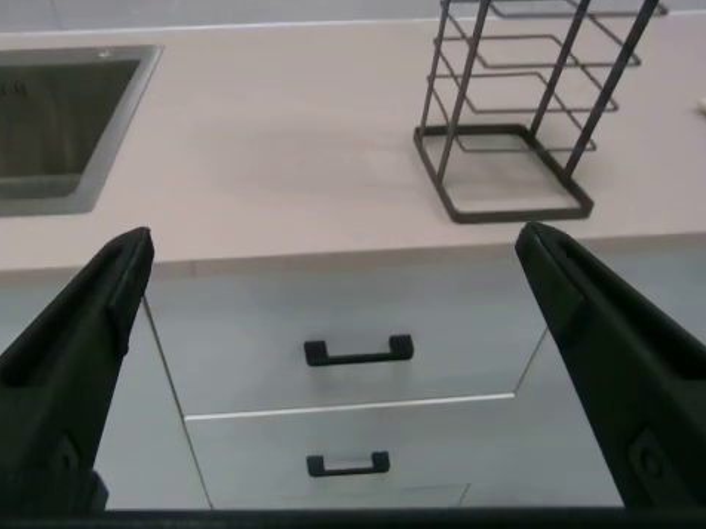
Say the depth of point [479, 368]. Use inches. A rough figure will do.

20

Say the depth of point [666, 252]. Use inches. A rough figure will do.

17

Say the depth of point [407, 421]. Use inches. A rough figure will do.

22

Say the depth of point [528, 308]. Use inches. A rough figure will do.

18

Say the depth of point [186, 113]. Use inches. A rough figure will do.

20

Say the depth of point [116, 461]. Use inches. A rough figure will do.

21

